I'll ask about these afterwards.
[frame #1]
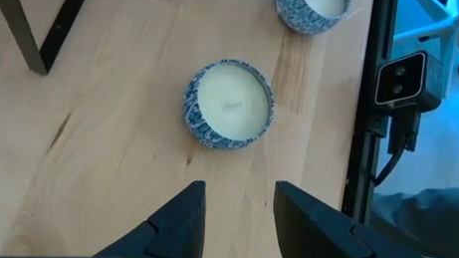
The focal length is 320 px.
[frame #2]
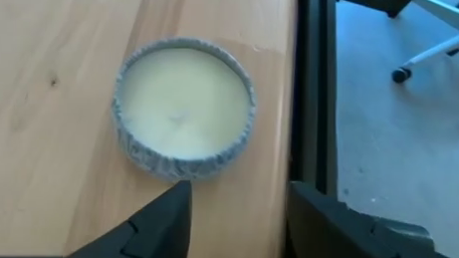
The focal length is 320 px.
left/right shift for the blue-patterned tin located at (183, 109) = left 21mm
